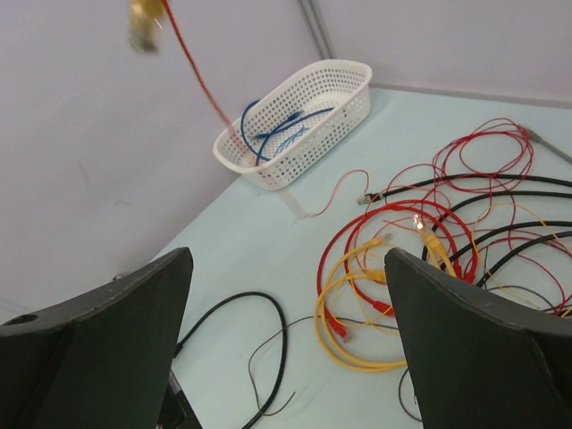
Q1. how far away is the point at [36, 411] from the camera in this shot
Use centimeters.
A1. Depth: 6.4 cm.

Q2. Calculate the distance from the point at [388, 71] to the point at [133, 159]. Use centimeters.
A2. I'd say 58.5 cm.

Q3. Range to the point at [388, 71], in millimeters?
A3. That's 784 mm.

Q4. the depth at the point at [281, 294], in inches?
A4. The depth is 21.3 in.

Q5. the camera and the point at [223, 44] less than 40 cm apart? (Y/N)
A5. N

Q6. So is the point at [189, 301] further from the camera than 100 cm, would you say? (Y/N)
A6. N

